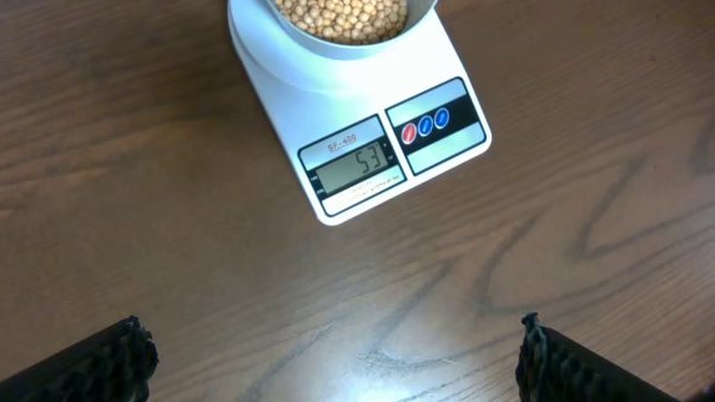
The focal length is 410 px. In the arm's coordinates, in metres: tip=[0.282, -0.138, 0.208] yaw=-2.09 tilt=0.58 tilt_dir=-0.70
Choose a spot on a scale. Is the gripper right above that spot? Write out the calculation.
Scale: pixel (371, 105)
Going straight down, the gripper lands at: (306, 281)
Offset right in the image ≈ 0.045 m
Offset up in the image ≈ 0.131 m
Image right, in the arm's axes = (cos(yaw), sin(yaw)) = (cos(-2.09), sin(-2.09)) = (-0.496, -0.868)
Image up, in the arm's axes = (-sin(yaw), cos(yaw)) = (0.868, -0.496)
Move = offset right * image right + offset up * image up = 0.045 * (-0.496, -0.868) + 0.131 * (0.868, -0.496) = (0.091, -0.104) m
New position = tip + move = (0.282, -0.138) + (0.091, -0.104) = (0.373, -0.242) m
Length of the move = sqrt(0.091^2 + (-0.104)^2) = 0.138 m
Lined up (within 0.02 m)? 0.138 >= 0.02, so no
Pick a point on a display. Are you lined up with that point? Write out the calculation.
Display: pixel (359, 162)
Going straight down, the gripper lands at: (306, 281)
Offset right in the image ≈ 0.037 m
Offset up in the image ≈ 0.088 m
Image right, in the arm's axes = (cos(yaw), sin(yaw)) = (cos(-2.09), sin(-2.09)) = (-0.496, -0.868)
Image up, in the arm's axes = (-sin(yaw), cos(yaw)) = (0.868, -0.496)
Move = offset right * image right + offset up * image up = 0.037 * (-0.496, -0.868) + 0.088 * (0.868, -0.496) = (0.058, -0.076) m
New position = tip + move = (0.282, -0.138) + (0.058, -0.076) = (0.340, -0.214) m
Length of the move = sqrt(0.058^2 + (-0.076)^2) = 0.096 m
Lined up (within 0.02 m)? 0.096 >= 0.02, so no
